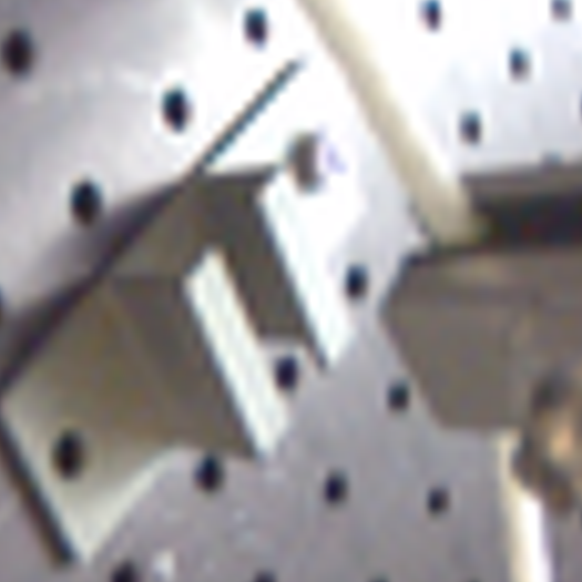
[INFO] distance the fixture located at (178, 352) to pixel (137, 178): 2.9 cm
[INFO] the fixture located at (178, 352) z-depth: 18.5 cm
[INFO] Distance (pixel (342, 97), pixel (86, 311)): 7.2 cm
[INFO] pixel (454, 107) camera range: 25.5 cm
